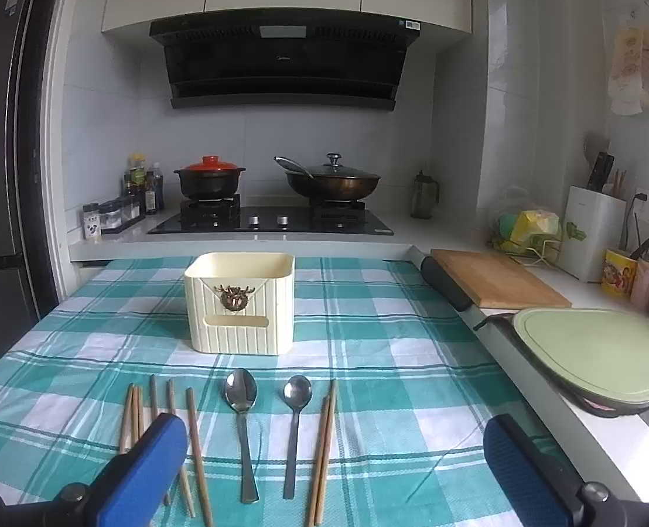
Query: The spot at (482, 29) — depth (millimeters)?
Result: About 913 mm
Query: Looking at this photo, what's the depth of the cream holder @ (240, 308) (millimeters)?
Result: About 505 mm
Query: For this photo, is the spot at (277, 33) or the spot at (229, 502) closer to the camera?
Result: The spot at (229, 502)
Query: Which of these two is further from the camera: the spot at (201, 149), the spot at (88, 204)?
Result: The spot at (201, 149)
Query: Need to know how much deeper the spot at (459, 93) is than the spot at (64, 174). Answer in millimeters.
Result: About 289 mm
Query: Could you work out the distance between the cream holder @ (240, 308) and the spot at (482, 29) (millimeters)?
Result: About 1129 mm
